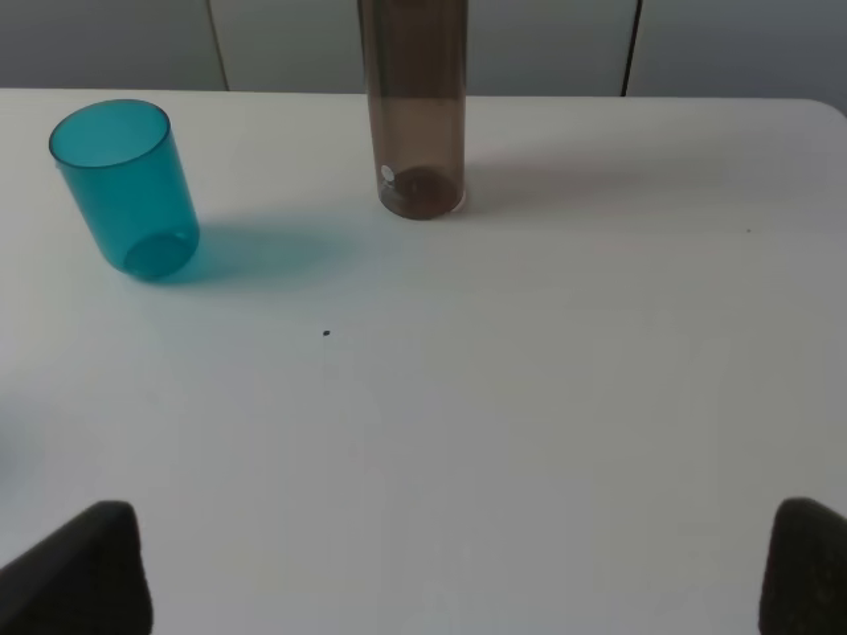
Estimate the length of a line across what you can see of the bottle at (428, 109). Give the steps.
Physical size ≈ 6.1 cm
Edge pixels: (369, 109), (463, 109)
Apparent size = 463 - 369 = 94 px
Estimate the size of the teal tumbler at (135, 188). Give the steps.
Physical size ≈ 11.5 cm
Edge pixels: (94, 105), (176, 268)
Apparent size = √((176 - 94)² + (268 - 105)²) = 182 px
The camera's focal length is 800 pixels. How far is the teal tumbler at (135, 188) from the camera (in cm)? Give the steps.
Depth = focal length · physical size / apparent size = 800 · 11.5 / 182 = 50.5 cm
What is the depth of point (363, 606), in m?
0.39
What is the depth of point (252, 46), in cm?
82.8
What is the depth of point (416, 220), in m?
0.57
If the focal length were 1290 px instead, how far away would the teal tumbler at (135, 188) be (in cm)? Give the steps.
Depth = focal length · physical size / apparent size = 1290 · 11.5 / 182 = 81.5 cm
